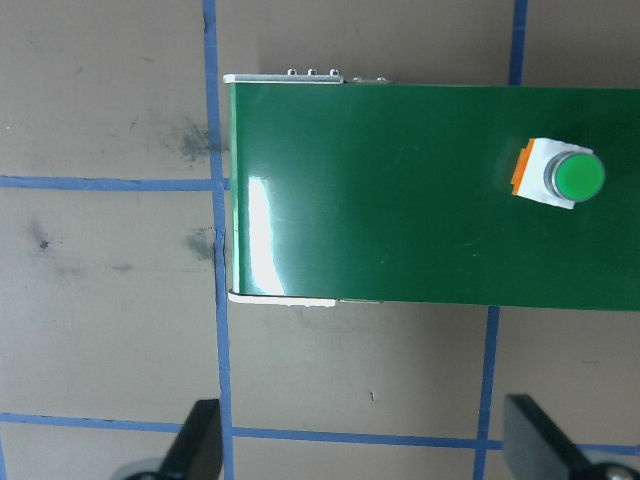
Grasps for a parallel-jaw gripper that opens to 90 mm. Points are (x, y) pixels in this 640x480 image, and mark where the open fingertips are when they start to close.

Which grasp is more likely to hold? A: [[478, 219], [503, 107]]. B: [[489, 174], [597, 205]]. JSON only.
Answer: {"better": "B", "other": "misses"}

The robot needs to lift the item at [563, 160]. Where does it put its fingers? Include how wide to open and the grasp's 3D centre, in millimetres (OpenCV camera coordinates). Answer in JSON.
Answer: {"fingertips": [[534, 227], [559, 114]], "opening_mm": 73, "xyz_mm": [142, -42, 297]}

